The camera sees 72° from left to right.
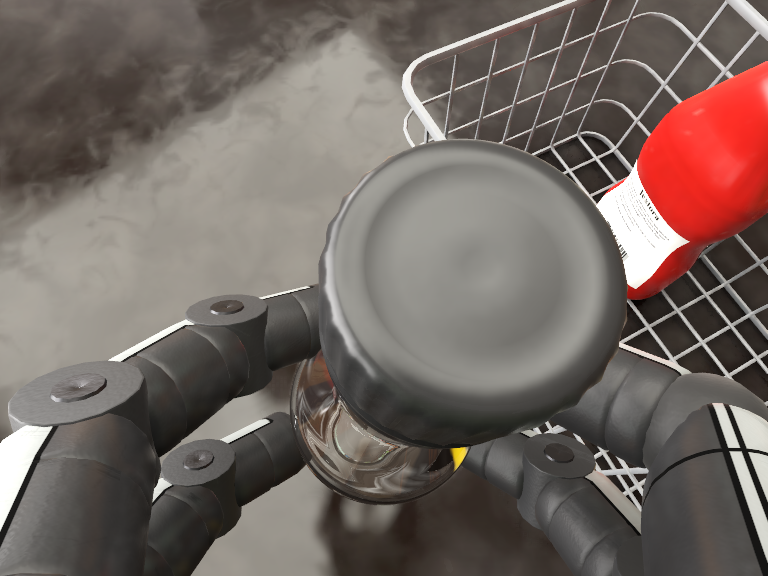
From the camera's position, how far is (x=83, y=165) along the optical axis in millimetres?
435

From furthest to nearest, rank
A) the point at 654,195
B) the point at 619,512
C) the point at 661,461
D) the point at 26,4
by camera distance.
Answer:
the point at 26,4, the point at 654,195, the point at 619,512, the point at 661,461

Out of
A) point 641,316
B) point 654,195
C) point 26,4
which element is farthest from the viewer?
point 26,4

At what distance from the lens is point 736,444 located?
64 millimetres

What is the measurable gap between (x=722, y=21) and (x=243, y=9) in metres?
0.47

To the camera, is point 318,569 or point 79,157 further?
point 79,157

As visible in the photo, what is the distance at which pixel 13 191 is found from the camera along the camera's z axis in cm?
42.4

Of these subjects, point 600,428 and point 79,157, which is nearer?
point 600,428

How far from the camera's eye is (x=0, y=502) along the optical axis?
0.183ft

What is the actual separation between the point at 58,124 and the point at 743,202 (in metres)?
0.50

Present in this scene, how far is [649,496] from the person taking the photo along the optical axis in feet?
0.21

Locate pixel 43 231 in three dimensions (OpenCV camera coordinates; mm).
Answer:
(-264, -44, 411)

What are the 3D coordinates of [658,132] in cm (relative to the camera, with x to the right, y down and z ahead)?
(15.9, -9.0, 30.8)

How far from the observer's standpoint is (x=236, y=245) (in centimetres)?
41.2

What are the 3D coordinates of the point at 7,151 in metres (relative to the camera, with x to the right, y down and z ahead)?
(-0.310, -0.113, 0.438)

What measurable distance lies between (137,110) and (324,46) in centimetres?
17.6

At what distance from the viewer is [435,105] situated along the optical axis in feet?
1.54

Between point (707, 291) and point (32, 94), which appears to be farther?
point (32, 94)

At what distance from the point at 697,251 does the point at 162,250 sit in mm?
375

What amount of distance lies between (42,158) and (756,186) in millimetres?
501

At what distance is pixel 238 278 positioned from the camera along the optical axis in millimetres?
401

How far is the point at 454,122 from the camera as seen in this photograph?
464 millimetres

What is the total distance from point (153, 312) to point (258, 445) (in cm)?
29.8
